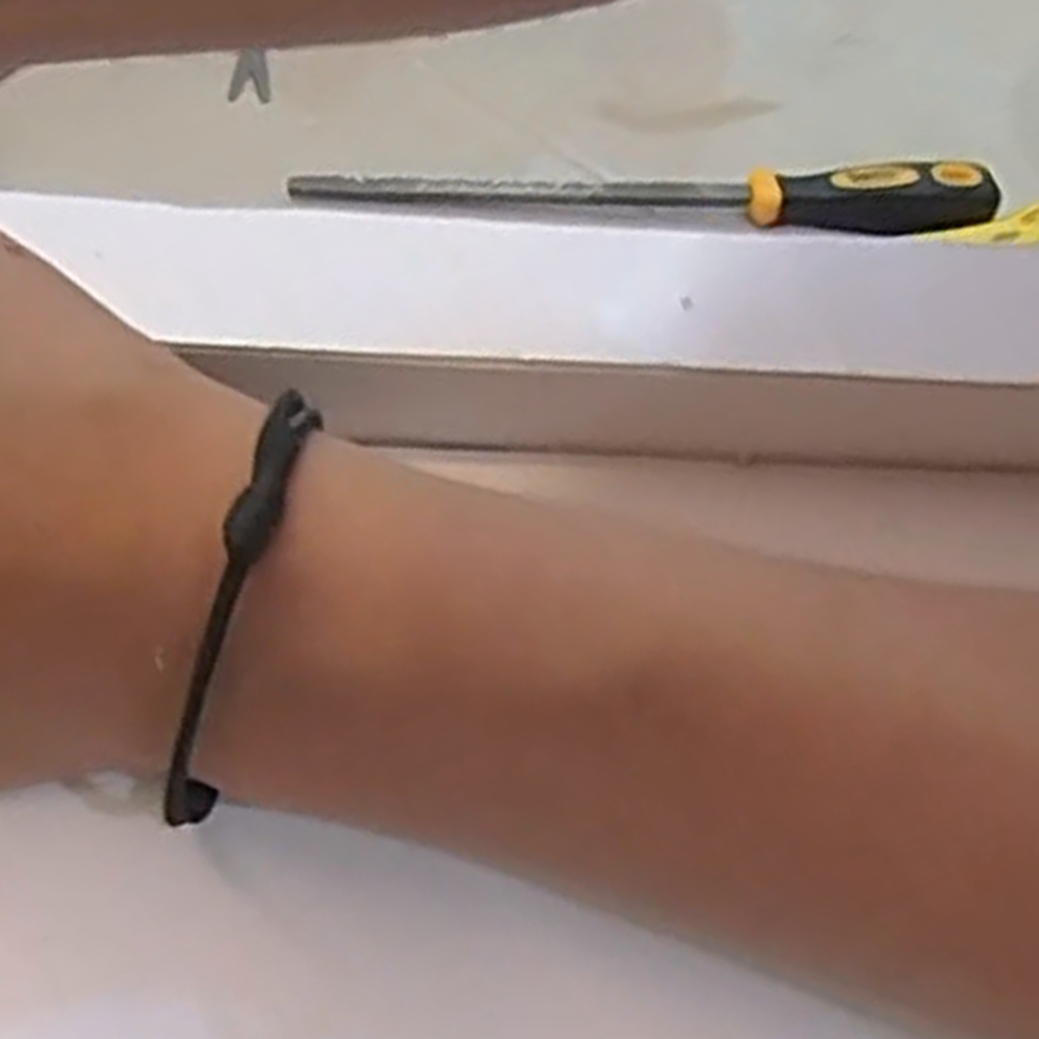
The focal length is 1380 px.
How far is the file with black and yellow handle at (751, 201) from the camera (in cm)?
59.3
